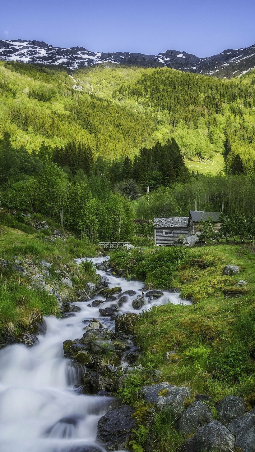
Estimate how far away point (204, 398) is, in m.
5.391
